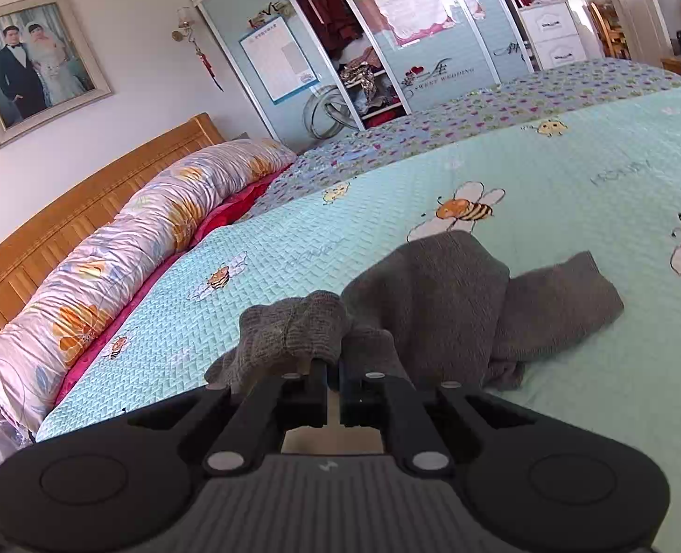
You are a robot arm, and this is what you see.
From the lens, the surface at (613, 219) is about 31 cm away.
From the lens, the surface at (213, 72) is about 202 cm away.
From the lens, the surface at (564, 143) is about 51 cm away.
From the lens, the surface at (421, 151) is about 86 cm away.
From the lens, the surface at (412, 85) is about 200 cm away.
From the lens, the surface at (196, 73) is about 188 cm away.
